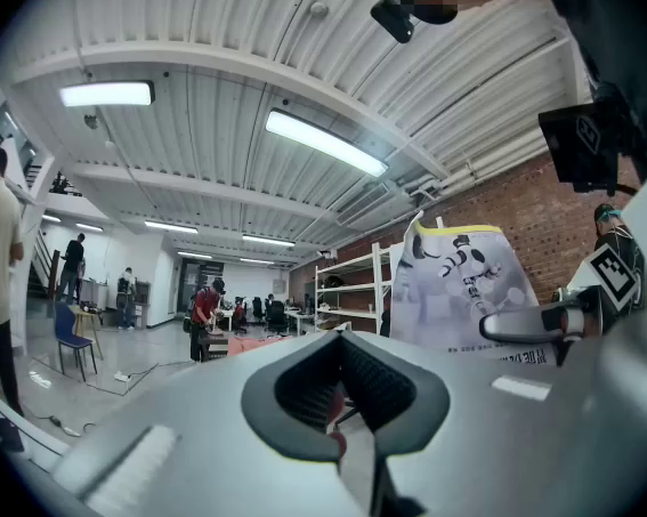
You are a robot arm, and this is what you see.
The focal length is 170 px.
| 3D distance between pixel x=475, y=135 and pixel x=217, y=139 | 293 cm. |
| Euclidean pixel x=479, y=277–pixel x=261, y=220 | 386 cm. |
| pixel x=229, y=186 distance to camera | 232 cm. |
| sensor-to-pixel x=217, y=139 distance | 152 cm. |
